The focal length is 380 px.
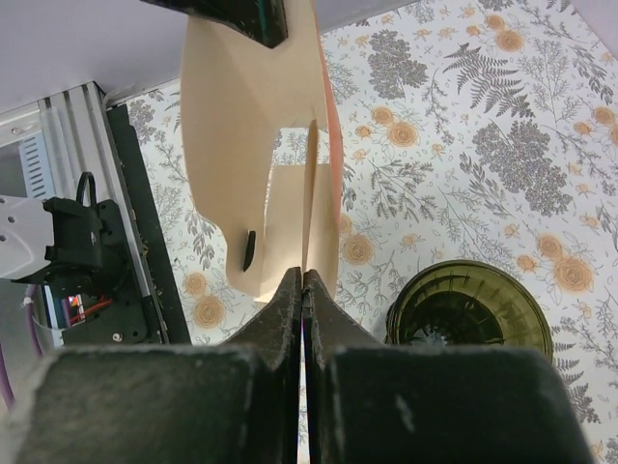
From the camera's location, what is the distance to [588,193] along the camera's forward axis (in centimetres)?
49.3

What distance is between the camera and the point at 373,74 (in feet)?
1.865

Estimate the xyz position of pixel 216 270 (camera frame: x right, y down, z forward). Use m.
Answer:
(-0.116, 0.047, 0.487)

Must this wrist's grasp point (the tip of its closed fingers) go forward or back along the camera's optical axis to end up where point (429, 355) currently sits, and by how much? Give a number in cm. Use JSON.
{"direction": "back", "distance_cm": 11.6}

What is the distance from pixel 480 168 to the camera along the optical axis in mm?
512

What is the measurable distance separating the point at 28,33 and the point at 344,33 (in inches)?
17.33

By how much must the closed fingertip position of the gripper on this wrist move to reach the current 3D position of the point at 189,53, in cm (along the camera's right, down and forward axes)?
(-5.1, -9.9, 2.0)

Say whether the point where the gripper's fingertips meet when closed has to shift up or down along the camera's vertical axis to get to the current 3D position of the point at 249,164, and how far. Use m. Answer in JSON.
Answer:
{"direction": "up", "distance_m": 0.060}

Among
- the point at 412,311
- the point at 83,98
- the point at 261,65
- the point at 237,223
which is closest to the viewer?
the point at 261,65

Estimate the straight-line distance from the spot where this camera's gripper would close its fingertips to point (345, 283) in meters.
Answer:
0.330

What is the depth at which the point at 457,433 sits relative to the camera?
30 mm

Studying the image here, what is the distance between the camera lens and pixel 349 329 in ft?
0.288

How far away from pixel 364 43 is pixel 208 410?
2.119 feet

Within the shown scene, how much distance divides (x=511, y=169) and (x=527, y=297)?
1.023 ft

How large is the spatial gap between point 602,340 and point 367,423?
1.772ft

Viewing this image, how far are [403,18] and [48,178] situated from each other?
0.590 m

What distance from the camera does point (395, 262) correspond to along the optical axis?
1.569 feet

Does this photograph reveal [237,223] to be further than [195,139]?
Yes

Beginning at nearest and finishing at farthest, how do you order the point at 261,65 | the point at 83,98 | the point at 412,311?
the point at 261,65 → the point at 412,311 → the point at 83,98

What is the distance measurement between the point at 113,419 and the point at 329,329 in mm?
62

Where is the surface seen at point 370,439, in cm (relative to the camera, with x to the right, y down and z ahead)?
(0.5, 1.6, 2.9)

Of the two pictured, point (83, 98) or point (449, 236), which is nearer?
point (449, 236)

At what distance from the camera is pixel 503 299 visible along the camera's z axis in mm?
270

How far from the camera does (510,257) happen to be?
0.472m

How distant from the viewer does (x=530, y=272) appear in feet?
1.527

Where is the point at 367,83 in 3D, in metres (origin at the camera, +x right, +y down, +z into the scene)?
(0.090, -0.224, 0.565)
